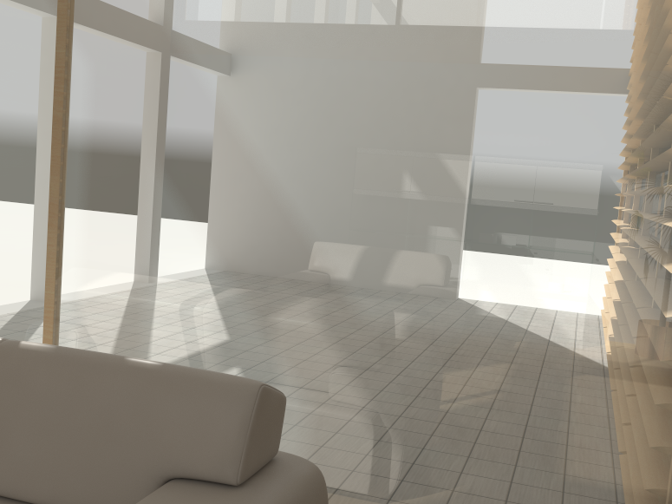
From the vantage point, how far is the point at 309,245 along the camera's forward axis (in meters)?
2.89

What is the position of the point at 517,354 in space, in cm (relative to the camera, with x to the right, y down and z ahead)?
(63, 36, 268)

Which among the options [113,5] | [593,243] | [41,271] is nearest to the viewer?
[593,243]

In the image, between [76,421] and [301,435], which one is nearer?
[76,421]

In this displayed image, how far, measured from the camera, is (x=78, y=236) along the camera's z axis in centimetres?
321

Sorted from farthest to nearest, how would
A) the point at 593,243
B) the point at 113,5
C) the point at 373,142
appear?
the point at 113,5, the point at 373,142, the point at 593,243

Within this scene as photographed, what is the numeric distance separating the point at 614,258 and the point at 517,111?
0.60m

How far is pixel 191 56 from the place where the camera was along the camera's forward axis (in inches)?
118

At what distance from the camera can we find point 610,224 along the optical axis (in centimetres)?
256

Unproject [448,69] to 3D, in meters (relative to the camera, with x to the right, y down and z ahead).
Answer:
(0.40, -0.64, 2.69)

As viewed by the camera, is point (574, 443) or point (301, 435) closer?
point (574, 443)

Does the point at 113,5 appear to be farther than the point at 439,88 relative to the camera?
Yes

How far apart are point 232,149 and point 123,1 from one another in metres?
0.76

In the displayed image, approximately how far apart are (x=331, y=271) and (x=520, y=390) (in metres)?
0.81

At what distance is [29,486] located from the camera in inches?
86.5

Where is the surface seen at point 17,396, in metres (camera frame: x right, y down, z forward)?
(-0.94, 0.43, 2.29)

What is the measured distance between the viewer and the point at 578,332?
2.61 m

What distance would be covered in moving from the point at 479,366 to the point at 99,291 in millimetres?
1581

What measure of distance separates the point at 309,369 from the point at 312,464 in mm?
618

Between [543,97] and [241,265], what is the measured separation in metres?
1.28

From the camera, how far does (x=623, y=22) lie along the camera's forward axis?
2.50 m

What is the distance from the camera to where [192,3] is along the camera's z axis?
2.98 metres

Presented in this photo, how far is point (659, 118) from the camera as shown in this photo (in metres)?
2.49
